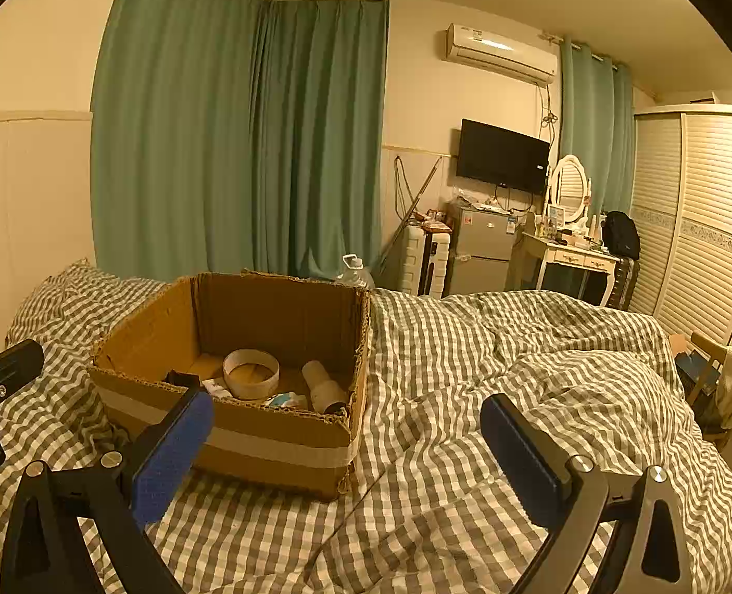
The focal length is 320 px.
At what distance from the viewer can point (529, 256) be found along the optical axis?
84.68 inches

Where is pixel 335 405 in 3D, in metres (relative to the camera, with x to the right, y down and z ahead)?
(-0.036, 0.131, 0.371)

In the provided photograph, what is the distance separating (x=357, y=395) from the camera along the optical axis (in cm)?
25.7

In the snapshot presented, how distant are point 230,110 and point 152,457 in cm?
206.6

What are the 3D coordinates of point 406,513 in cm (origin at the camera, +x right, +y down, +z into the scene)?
(4.2, 20.9, 25.9)

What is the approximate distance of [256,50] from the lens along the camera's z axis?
171.9 centimetres

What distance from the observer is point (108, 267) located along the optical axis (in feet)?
2.852

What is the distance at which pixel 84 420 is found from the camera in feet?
0.854

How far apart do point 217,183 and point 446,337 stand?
5.311 feet

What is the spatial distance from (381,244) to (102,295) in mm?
2003

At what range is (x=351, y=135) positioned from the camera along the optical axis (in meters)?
2.076

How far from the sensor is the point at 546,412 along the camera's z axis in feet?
1.111

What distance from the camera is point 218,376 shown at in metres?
0.439

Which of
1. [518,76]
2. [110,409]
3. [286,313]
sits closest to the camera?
[110,409]

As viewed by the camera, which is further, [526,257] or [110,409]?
[526,257]

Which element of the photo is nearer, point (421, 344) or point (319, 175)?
point (421, 344)

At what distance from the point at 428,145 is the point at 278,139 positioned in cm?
110.6

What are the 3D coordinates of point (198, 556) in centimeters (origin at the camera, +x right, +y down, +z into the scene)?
(-15.4, 24.5, 19.6)

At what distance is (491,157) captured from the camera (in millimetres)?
2062

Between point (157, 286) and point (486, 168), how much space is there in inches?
86.01

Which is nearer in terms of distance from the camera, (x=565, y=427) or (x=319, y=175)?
(x=565, y=427)

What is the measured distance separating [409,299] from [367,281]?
1.171 m

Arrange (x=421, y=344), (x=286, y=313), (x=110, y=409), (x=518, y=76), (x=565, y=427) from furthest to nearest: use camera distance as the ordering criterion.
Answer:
(x=518, y=76) > (x=421, y=344) > (x=286, y=313) > (x=565, y=427) > (x=110, y=409)
